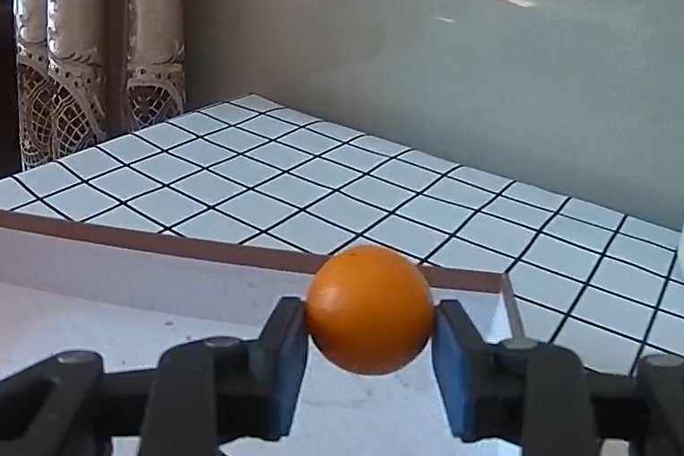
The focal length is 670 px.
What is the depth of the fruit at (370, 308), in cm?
14.7
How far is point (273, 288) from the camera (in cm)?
32.2
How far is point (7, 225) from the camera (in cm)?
31.9
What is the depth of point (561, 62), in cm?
52.1
